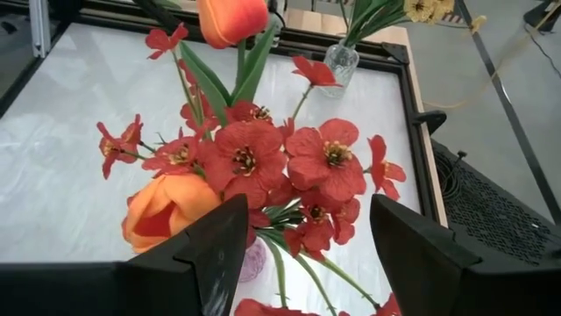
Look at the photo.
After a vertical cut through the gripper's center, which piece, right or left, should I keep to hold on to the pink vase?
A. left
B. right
A.
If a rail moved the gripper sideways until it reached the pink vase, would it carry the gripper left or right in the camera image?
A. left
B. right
A.
